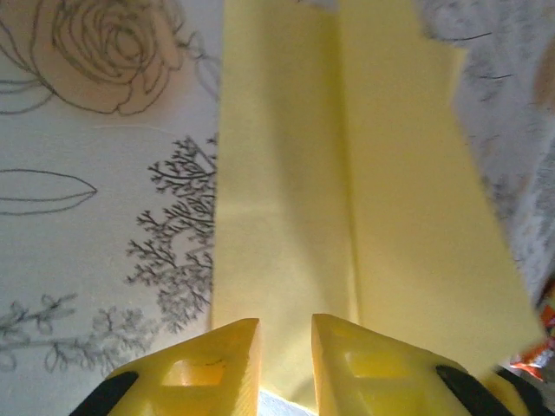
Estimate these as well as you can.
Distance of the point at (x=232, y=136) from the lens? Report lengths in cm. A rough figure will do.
Around 8 cm.

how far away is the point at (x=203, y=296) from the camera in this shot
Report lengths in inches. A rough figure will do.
Depth: 4 in.

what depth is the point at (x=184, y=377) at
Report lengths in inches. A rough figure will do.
Roughly 3 in from the viewpoint.

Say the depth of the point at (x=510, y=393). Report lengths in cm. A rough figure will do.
About 14 cm from the camera.

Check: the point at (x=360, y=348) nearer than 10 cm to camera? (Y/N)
Y

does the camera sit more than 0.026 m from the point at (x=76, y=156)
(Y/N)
Y

